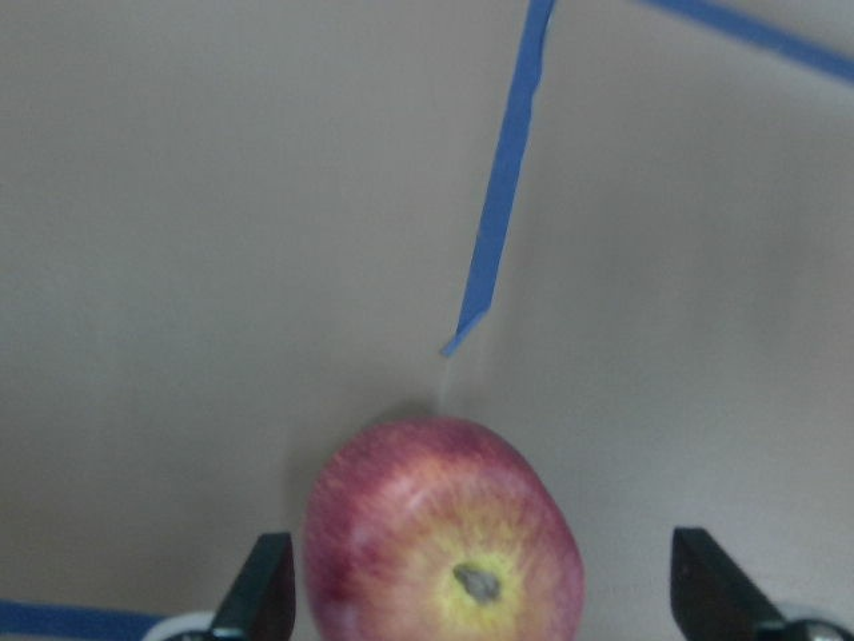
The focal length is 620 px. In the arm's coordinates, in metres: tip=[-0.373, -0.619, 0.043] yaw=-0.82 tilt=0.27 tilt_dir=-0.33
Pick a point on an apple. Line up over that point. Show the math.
Apple: pixel (441, 534)
Where the gripper would land: (478, 545)
Gap right in the image ≈ -0.014 m
Gap up in the image ≈ 0.009 m
Image right, in the arm's axes = (cos(yaw), sin(yaw)) = (cos(-0.82), sin(-0.82)) = (0.682, -0.731)
Image up, in the arm's axes = (-sin(yaw), cos(yaw)) = (0.731, 0.682)
Move = gap right × image right + gap up × image up = -0.014 × (0.682, -0.731) + 0.009 × (0.731, 0.682) = (-0.003, 0.016) m
Goal = tip + move = (-0.373, -0.619) + (-0.003, 0.016) = (-0.376, -0.603) m
Distance to move = √((-0.003)² + 0.016²) = 0.016 m
Already lined up (within 0.02 m)? 0.016 < 0.02, so yes
